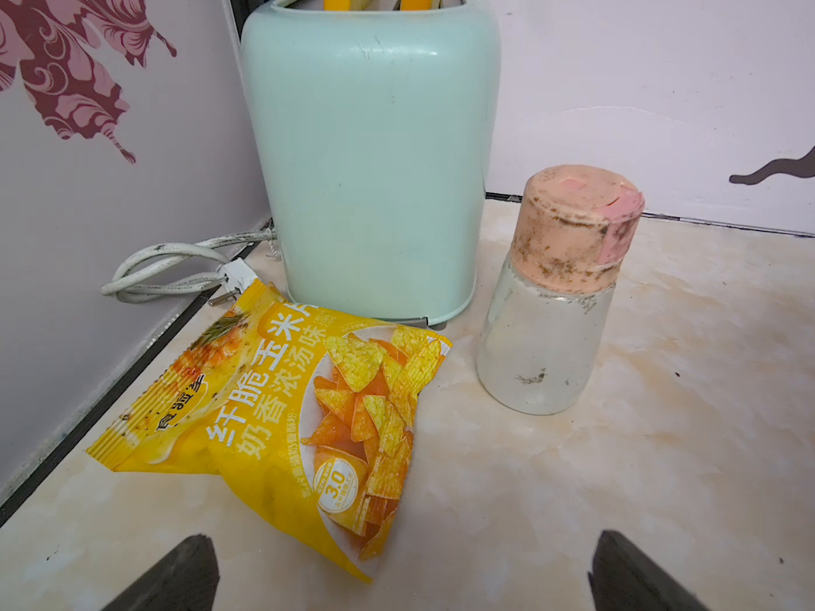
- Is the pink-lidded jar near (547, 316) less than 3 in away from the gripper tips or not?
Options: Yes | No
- No
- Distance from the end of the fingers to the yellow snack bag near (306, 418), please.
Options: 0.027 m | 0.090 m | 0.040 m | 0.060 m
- 0.090 m
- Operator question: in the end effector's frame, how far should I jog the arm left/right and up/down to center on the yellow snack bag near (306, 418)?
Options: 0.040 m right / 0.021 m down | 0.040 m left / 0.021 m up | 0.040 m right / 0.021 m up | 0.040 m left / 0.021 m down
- 0.040 m left / 0.021 m down
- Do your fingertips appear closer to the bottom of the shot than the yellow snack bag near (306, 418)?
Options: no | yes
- yes
